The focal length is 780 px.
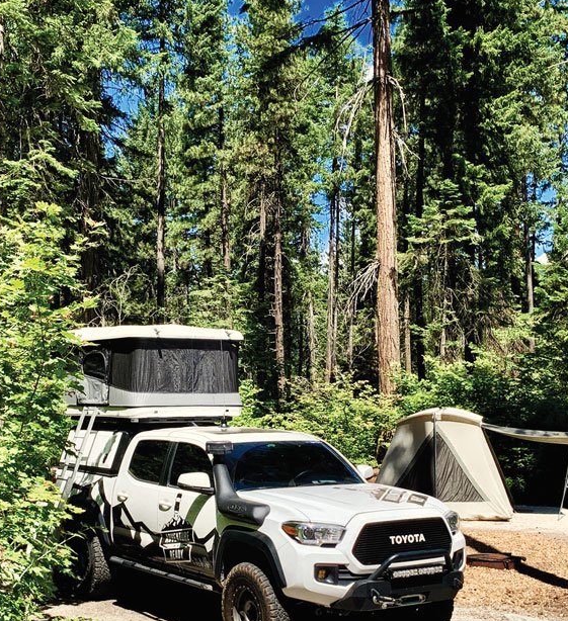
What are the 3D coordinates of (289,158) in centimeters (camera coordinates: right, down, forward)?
(20, -640, 3239)

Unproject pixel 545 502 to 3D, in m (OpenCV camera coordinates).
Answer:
(5.81, 4.26, 17.88)

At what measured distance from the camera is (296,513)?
6.68m

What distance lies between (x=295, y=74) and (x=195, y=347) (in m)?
22.8

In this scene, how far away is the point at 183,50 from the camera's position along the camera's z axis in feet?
73.4

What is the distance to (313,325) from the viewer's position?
55.9 metres

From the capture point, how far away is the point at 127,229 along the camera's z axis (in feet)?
91.7

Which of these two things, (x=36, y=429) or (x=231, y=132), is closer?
(x=36, y=429)

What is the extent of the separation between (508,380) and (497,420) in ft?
3.52

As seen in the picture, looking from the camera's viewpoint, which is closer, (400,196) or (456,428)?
(456,428)

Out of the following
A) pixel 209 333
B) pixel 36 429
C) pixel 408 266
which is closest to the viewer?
pixel 36 429

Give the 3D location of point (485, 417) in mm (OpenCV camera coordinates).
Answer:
(4581, 2419, 18144)

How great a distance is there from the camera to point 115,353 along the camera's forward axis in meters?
9.76

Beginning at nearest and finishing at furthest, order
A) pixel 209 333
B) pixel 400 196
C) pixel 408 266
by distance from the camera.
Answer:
1. pixel 209 333
2. pixel 408 266
3. pixel 400 196

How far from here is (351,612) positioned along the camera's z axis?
254 inches

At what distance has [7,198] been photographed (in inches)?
541

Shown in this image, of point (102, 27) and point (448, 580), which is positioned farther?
point (102, 27)

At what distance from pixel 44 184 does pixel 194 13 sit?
50.8 feet

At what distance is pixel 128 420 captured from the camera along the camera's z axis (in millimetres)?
9457

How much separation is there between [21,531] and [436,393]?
1426 centimetres

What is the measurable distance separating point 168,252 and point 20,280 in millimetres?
33380

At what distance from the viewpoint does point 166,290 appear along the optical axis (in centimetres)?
3645

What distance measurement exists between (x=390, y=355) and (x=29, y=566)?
12.4 metres
